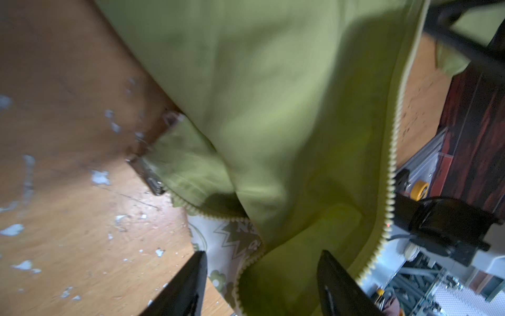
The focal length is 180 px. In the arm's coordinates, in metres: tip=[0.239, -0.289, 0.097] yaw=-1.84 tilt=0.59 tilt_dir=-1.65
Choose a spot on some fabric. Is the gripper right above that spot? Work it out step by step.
Fabric: at (283, 77)
Spot straight below the gripper: (216, 204)
Error right in the picture: about 0.038 m
Error up in the picture: about 0.088 m
Picture right, in the arm's axes = (cos(yaw), sin(yaw)) = (cos(-1.84), sin(-1.84)) = (-0.266, -0.964)
Picture up, in the arm's axes = (-sin(yaw), cos(yaw)) = (0.964, -0.266)
Move = error right * picture right + error up * picture up = 0.038 * (-0.266, -0.964) + 0.088 * (0.964, -0.266) = (0.075, -0.060) m
Goal = tip + move = (0.239, -0.289) + (0.075, -0.060) = (0.314, -0.349) m
Length of the move = sqrt(0.075^2 + (-0.060)^2) = 0.096 m
Lined up (within 0.02 m)? 0.096 >= 0.02, so no
